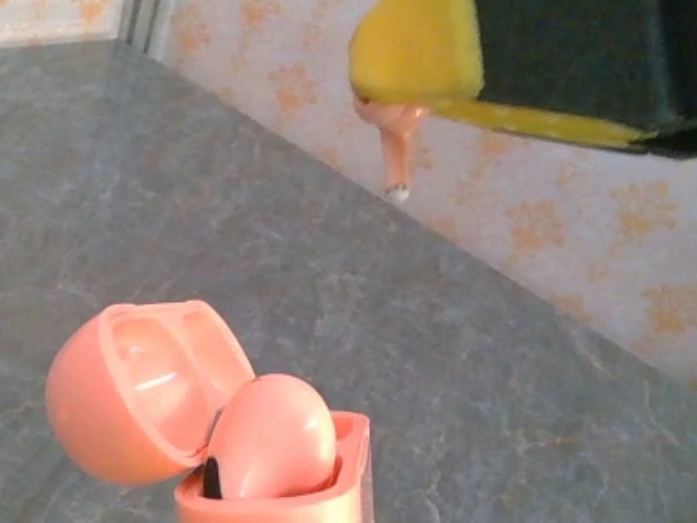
(1) From the camera's point of view, how much farther is pixel (101, 10) than pixel (390, 126) (mm)? Format: JSON
Solution: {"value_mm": 589}
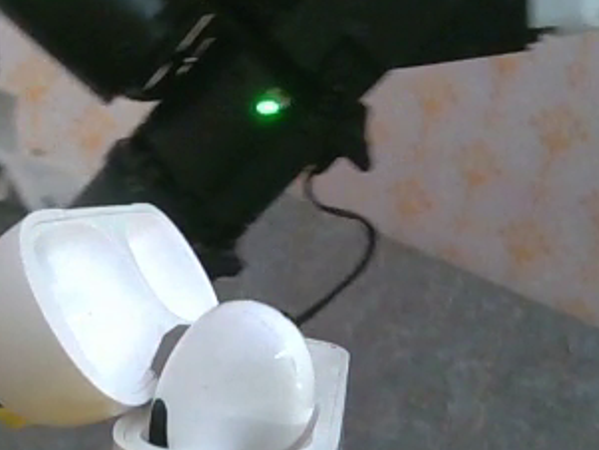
(2) From the camera's point of view, how much farther is pixel (263, 289) than pixel (207, 257) (mm)? Format: JSON
Solution: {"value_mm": 465}
